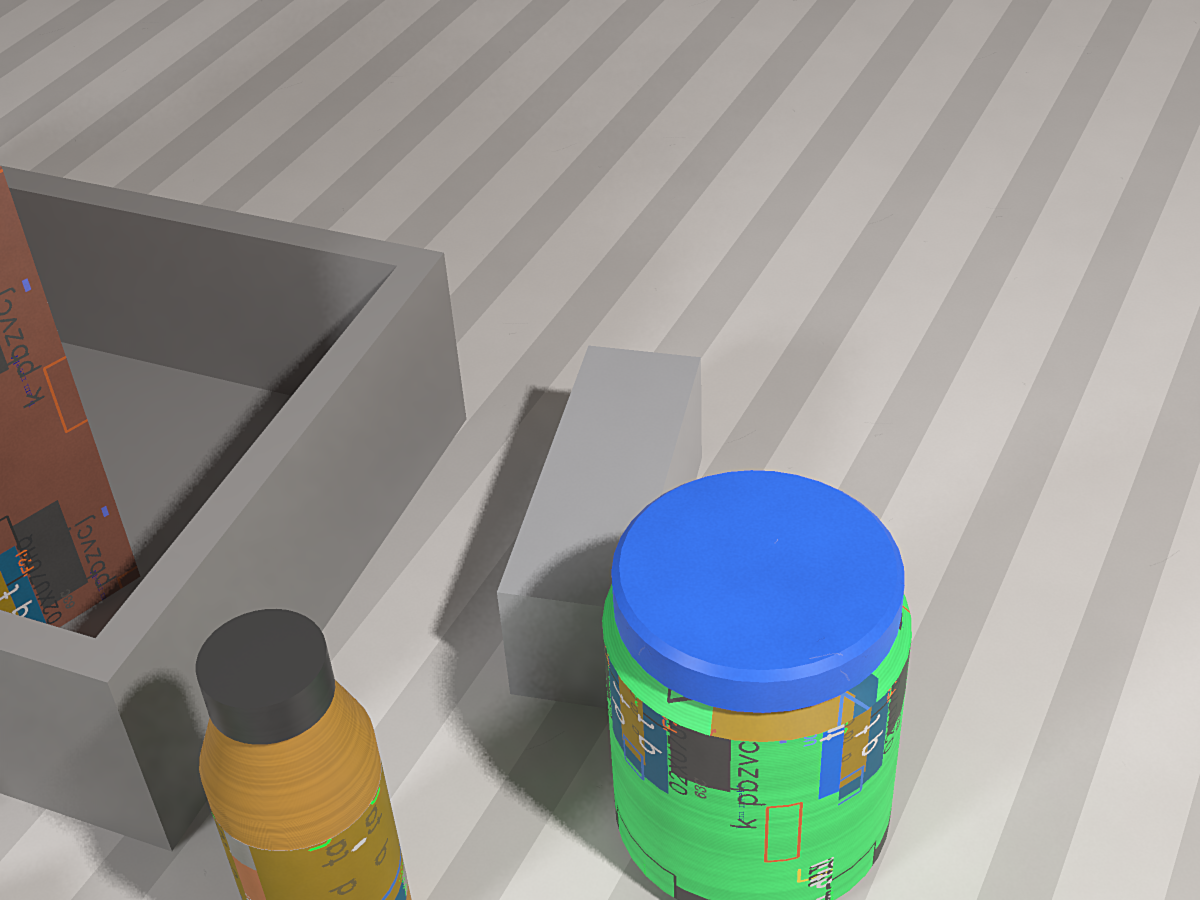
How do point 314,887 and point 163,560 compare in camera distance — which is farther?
point 163,560

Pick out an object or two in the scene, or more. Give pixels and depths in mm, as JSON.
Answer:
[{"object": "block", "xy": [586, 511], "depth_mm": 502}, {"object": "bottle", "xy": [293, 767], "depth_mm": 379}]

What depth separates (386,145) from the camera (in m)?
0.754

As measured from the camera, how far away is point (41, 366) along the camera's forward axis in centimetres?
48.2

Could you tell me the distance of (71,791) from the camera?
1.546 ft

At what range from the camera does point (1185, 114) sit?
741mm

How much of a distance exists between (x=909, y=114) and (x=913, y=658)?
0.328m

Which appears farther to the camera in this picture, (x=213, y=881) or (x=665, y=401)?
(x=665, y=401)

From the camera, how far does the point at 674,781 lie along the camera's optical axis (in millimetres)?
410

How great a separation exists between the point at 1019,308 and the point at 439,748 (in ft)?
0.972

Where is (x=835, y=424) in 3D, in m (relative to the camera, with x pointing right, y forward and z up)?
(0.086, 0.596, 0.009)

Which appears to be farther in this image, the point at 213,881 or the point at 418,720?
the point at 418,720

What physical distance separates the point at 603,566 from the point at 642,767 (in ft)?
0.267

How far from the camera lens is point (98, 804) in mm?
470

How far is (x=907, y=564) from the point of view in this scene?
54.2 cm

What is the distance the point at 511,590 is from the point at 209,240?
0.190 metres

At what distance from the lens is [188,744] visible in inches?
18.40

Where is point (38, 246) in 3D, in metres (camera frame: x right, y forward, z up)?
(-0.211, 0.617, 0.077)
